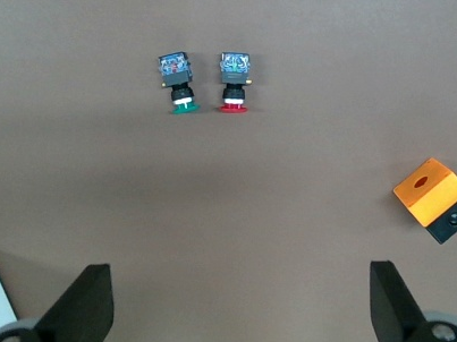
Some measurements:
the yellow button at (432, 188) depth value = 54 centimeters
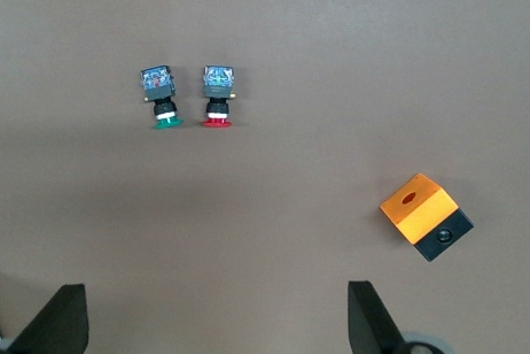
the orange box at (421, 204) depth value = 53 centimeters
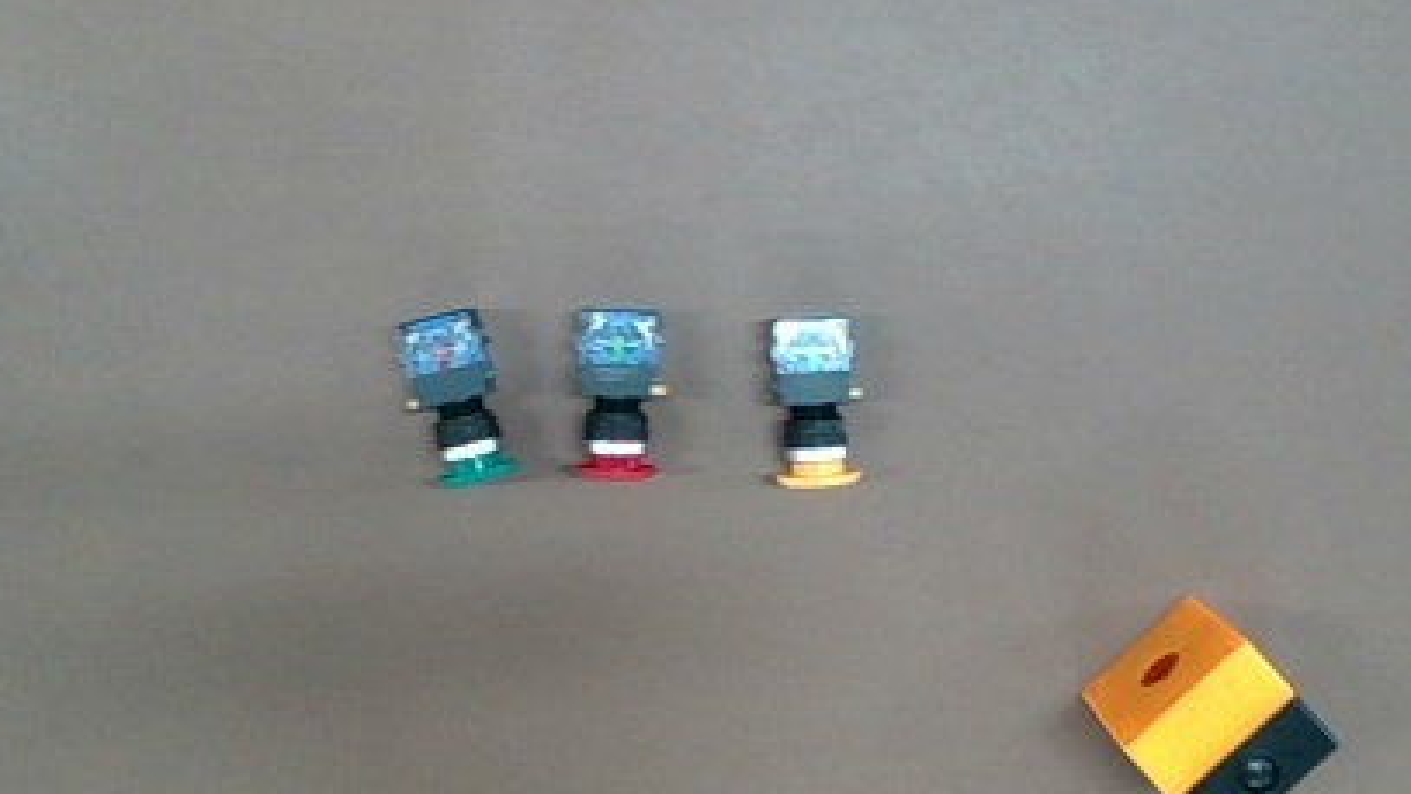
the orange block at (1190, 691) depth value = 57 centimeters
